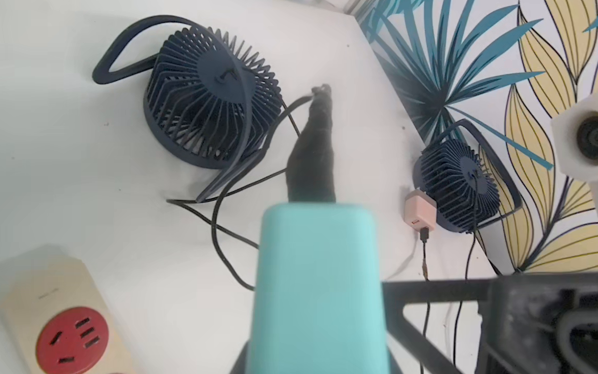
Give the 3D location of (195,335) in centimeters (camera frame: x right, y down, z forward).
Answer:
(-8.1, 10.9, 29.3)

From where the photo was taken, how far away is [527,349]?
0.235 feet

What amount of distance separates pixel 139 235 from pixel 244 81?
6.35 inches

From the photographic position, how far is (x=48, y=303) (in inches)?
8.97

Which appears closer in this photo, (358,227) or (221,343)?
(358,227)

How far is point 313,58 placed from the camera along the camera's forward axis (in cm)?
54.7

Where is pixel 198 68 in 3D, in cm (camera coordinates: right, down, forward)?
(-9.4, -10.6, 32.4)

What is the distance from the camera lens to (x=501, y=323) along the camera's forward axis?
0.240 ft

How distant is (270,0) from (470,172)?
1.341 ft

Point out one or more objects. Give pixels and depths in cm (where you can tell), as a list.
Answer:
- power strip (53, 280): 23.4 cm
- black taped cable (311, 151)
- pink adapter (421, 215): 48.2 cm
- dark blue desk fan (211, 102): 31.9 cm
- teal plug adapter (319, 291): 6.8 cm

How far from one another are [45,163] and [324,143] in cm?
27.2

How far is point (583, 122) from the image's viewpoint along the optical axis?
0.483 feet

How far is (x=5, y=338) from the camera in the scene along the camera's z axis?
234mm

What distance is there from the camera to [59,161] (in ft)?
0.950

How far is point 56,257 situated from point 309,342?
26.7cm

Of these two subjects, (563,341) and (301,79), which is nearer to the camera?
(563,341)

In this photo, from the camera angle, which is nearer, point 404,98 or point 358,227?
point 358,227

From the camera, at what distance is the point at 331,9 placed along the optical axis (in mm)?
691
